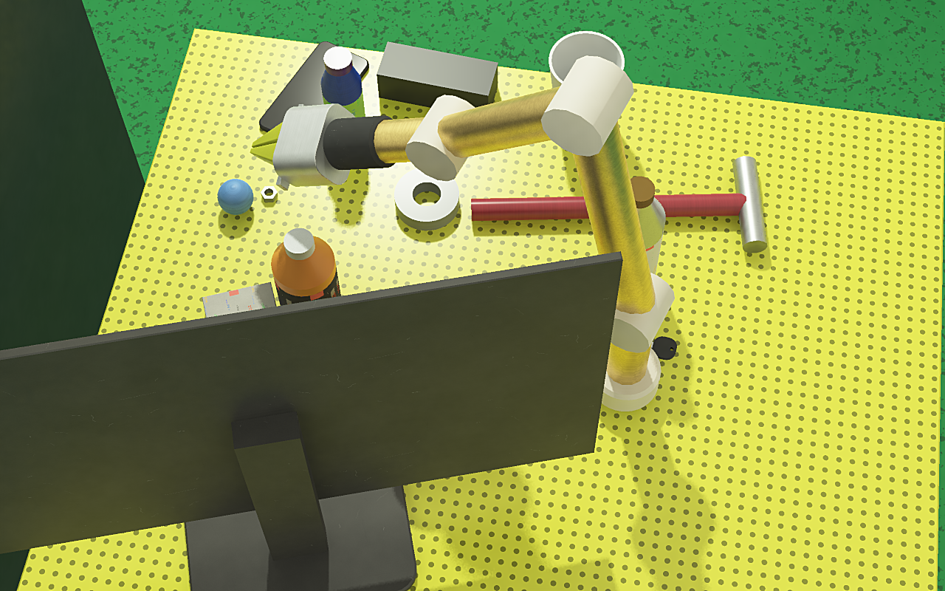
> Measured from the camera, is the spot at pixel (550, 417) farther than the ball at (235, 196)? (Y/N)
N
> Measured from the camera, is the spot at pixel (533, 296) farther than the spot at pixel (609, 57)? (Y/N)
N
> What's the depth of the bottle at (304, 268) in this frame in centimetres?
Approx. 156 cm
